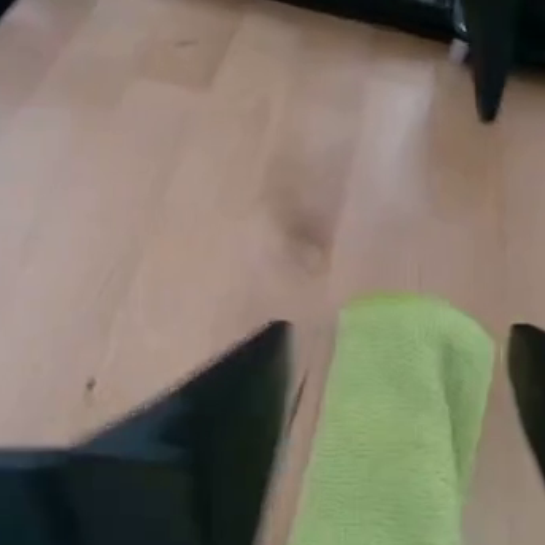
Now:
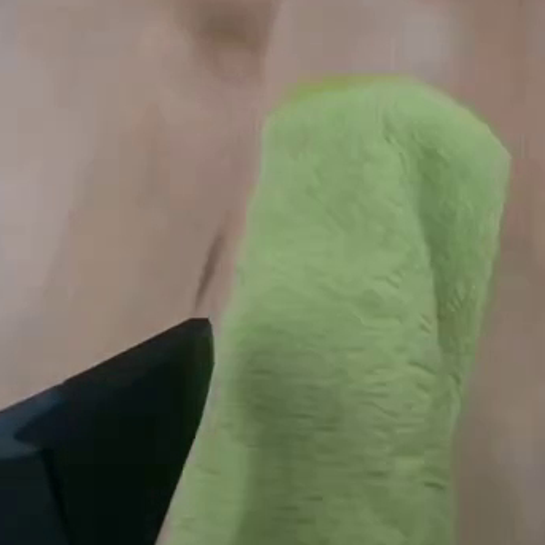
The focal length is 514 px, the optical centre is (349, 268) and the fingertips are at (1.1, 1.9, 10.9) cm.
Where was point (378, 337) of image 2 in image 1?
[422, 464]
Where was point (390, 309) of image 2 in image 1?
[428, 447]
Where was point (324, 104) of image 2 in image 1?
[385, 311]
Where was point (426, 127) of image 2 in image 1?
[447, 332]
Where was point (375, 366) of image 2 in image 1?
[420, 480]
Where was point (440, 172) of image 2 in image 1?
[454, 358]
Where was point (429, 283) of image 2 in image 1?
[449, 431]
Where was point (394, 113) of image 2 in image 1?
[433, 323]
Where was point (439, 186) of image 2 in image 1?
[458, 371]
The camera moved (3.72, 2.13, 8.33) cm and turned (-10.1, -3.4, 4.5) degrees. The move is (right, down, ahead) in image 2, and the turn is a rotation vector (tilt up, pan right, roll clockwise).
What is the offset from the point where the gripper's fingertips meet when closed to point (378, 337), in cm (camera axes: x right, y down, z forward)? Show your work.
Match in image 1: (422, 464)
Lens distortion: small
With the camera's turn undone = (422, 464) rotated by (10.1, 3.4, -4.5) degrees = (460, 360)
Shift in x = 460 − 378 = 82 px
Pixels from centre = 460 − 349 = 111 px
Depth = (focal length × move right − pixels from centre × move ahead) / shift = (514 × 3.72 − 111 × 8.33) / 82 = (1912.08 − 924.63) / 82 = 987.45 / 82 = 12.0 cm
Right of the camera = (x − centre x) × depth / focal length = (378 − 349) × 12.0 / 514 = 0.7 cm
Down from the camera = (y − centre y) × depth / focal length = (337 − 268) × 12.0 / 514 = 1.6 cm
Offset = (right, down, depth) − fingertips = (0.7, 1.6, 12.0) − (1.1, 1.9, 10.9) = (-0.4, -0.3, 1.1) cm
Between the fingers? maybe
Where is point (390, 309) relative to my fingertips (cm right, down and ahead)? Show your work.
Match in image 1: (428, 447)
Lens distortion: small
With the camera's turn undone = (428, 447) rotated by (10.1, 3.4, -4.5) degrees = (465, 344)
Shift in x = 465 − 390 = 75 px
Pixels from centre = 465 − 349 = 116 px
Depth = (focal length × move right − pixels from centre × move ahead) / shift = (514 × 3.72 − 116 × 8.33) / 75 = (1912.08 − 966.28) / 75 = 945.8 / 75 = 12.6 cm
Right of the camera = (x − centre x) × depth / focal length = (390 − 349) × 12.6 / 514 = 1.0 cm
Down from the camera = (y − centre y) × depth / focal length = (309 − 268) × 12.6 / 514 = 1.0 cm
Offset = (right, down, depth) − fingertips = (1.0, 1.0, 12.6) − (1.1, 1.9, 10.9) = (-0.1, -0.9, 1.7) cm
Between the fingers? no
